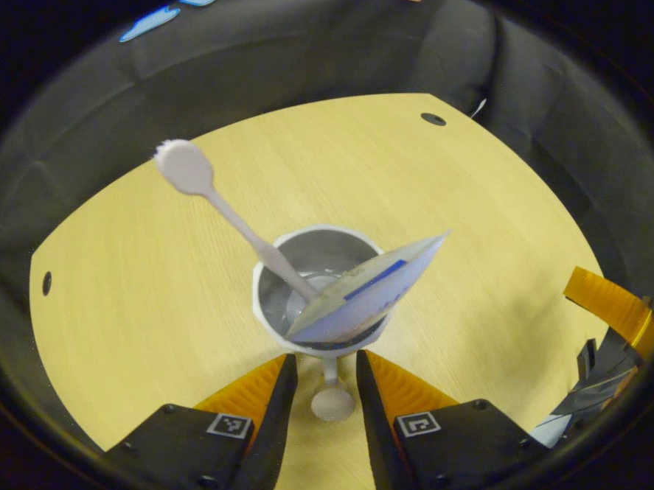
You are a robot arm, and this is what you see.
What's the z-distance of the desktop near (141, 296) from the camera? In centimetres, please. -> 22.6 cm
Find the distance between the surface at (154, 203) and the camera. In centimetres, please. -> 30.2 cm
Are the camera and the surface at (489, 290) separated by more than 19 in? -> no
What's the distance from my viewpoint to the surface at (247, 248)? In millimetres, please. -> 261 mm
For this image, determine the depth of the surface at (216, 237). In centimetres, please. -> 26.7 cm
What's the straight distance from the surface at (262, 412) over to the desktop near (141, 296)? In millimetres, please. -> 257 mm
